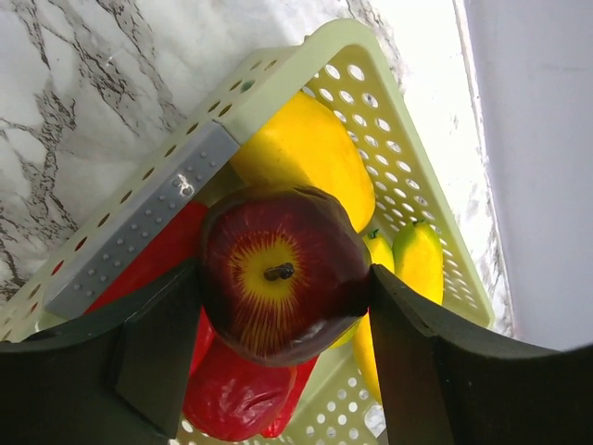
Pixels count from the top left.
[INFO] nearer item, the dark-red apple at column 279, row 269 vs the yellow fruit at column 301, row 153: the dark-red apple
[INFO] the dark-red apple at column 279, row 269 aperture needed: 0.057m
